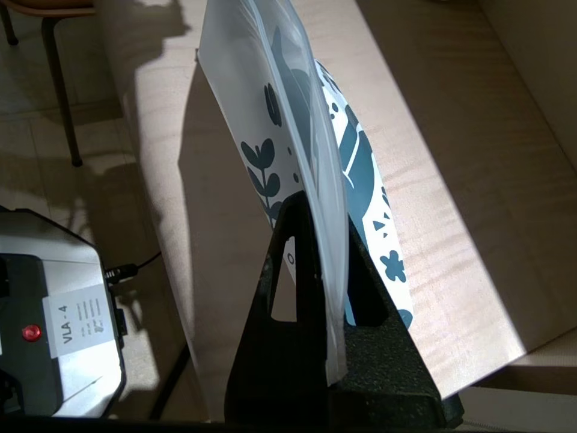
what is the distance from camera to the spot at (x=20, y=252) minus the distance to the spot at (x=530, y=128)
0.293 m

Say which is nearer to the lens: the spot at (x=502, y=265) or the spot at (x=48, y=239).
the spot at (x=502, y=265)

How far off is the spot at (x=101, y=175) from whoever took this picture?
0.995 m

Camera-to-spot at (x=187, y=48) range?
0.277 m

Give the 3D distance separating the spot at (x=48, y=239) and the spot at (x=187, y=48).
0.553 m

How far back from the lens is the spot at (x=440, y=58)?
0.356 m

